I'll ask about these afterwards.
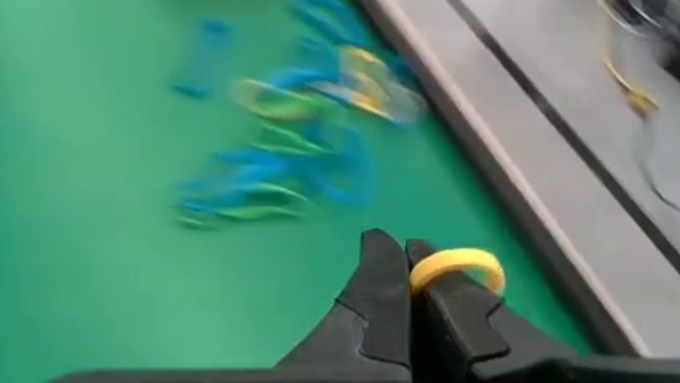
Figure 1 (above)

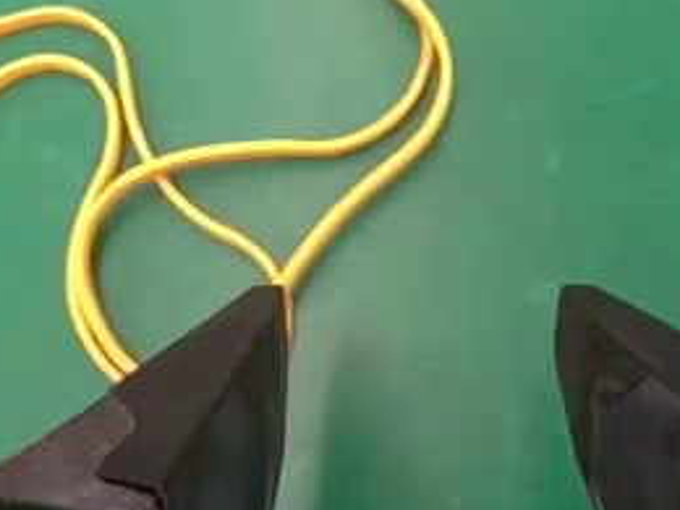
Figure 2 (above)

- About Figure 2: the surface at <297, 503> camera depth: 12.8 cm
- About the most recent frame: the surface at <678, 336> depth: 8.9 cm
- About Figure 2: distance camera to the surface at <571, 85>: 14.5 cm
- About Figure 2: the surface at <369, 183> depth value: 14.2 cm
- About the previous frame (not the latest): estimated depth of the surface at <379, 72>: 43.3 cm
